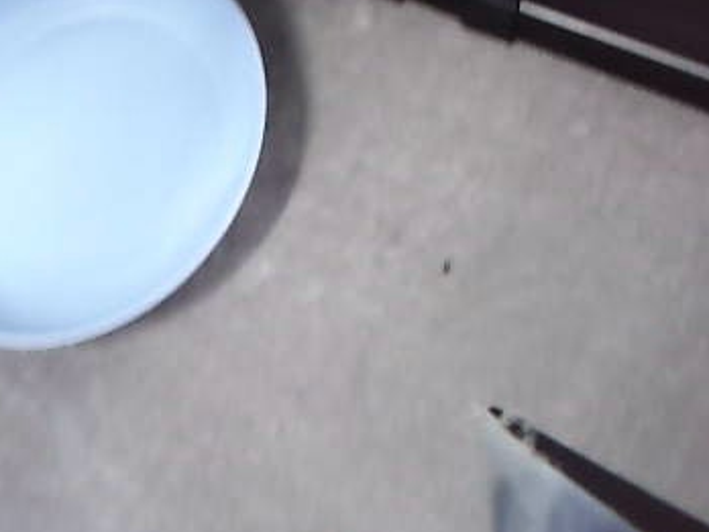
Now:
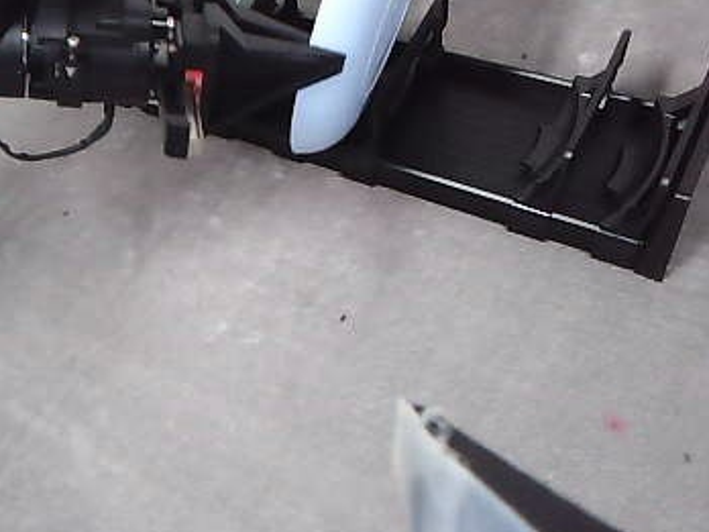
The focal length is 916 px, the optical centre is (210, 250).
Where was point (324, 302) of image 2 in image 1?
[420, 240]
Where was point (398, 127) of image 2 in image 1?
out of view
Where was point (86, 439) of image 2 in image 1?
[75, 424]
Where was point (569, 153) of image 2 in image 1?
out of view
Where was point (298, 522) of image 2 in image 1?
out of view
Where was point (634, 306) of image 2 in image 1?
out of view
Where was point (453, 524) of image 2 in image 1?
on the gripper
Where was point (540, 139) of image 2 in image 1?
out of view
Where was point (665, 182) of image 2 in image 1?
out of view
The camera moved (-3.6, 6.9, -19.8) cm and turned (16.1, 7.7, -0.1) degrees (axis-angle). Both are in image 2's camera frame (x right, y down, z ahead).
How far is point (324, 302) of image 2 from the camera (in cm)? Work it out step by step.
In image 1: (420, 240)
Lens distortion: small
With the camera's turn undone = (420, 240) rotated by (-16.1, -7.7, 0.1) degrees = (298, 502)
Parallax in y = 502 - 302 = 200 px
Pixels from centre = 502 - 250 = 252 px
Depth = (focal length × move down - pixels from centre × move ahead) / parallax = (916 × 6.9 - 252 × (-19.8)) / 200 = (6320.4 - (-4989.6)) / 200 = 11310 / 200 = 56.5 cm
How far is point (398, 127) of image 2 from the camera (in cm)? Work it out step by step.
In image 1: out of view, so can't triangulate
Depth by eye ≈ 61.8 cm
